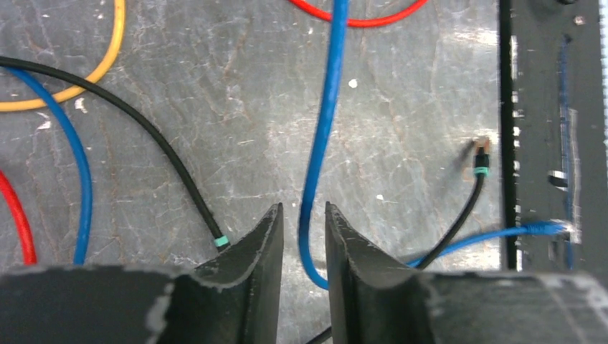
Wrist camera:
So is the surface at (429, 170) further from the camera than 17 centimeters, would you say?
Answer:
yes
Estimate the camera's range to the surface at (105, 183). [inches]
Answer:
8.4 inches
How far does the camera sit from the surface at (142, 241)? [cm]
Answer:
21.8 centimeters
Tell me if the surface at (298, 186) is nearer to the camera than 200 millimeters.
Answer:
no
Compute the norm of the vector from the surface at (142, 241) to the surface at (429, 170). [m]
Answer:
0.237 meters
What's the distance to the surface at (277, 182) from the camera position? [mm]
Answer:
243 millimeters
